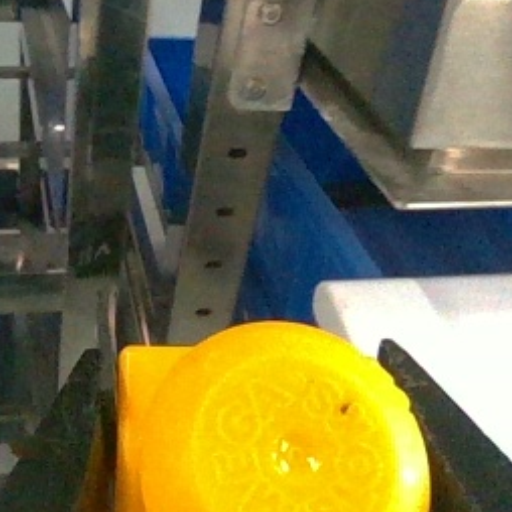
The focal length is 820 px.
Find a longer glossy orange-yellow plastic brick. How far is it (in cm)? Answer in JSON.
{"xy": [279, 496], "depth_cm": 6.8}
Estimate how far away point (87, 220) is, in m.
0.498
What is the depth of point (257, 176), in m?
0.526
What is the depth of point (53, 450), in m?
0.076
